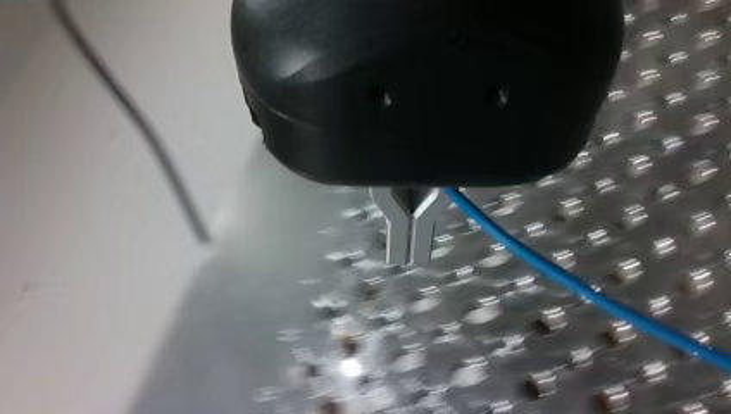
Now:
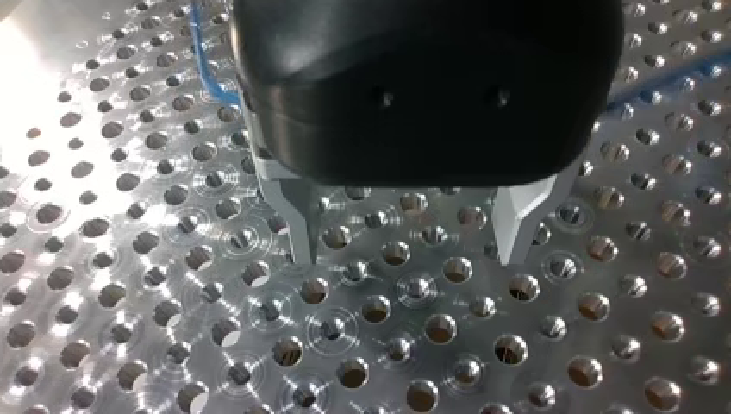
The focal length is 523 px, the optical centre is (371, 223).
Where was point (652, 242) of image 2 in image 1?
out of view
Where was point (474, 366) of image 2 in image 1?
out of view
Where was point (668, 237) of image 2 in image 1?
out of view
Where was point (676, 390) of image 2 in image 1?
out of view
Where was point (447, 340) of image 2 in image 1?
out of view
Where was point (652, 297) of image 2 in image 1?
out of view
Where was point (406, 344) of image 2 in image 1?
out of view
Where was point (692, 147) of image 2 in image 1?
out of view
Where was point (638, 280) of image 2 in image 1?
out of view
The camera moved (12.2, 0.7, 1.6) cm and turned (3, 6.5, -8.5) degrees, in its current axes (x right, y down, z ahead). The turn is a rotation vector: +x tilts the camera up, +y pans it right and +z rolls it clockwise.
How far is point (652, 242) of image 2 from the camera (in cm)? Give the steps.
In image 1: out of view, so can't triangulate
Depth by eye ≈ 16.4 cm
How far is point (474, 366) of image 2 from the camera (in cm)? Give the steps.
In image 1: out of view, so can't triangulate
Depth by eye ≈ 14.8 cm
